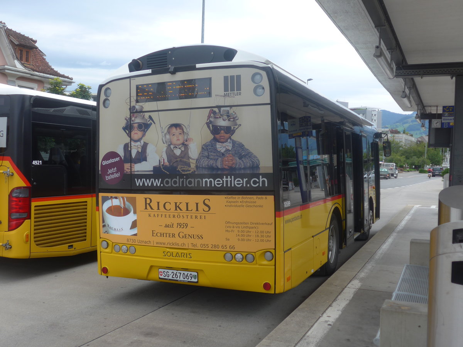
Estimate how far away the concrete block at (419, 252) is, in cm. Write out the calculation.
Opposite edges: (419, 238), (419, 265)
Real size: about 34.9 cm
Size in pixels = 265 - 238 = 27 px
Focal length: about 450 px
Depth = focal length * real size / size in pixels = 450 * 34.9 / 27 = 581.7 cm
